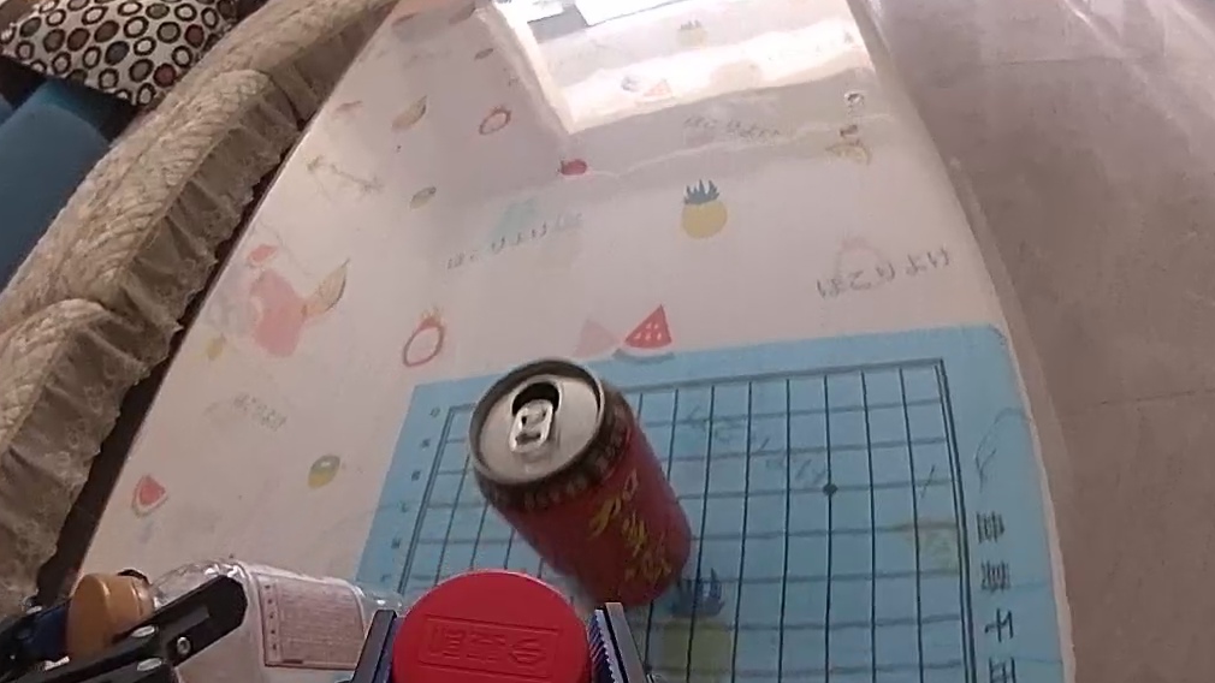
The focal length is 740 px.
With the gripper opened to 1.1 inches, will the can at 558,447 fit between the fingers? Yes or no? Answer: No
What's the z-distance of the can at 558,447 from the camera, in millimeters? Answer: 256 millimeters
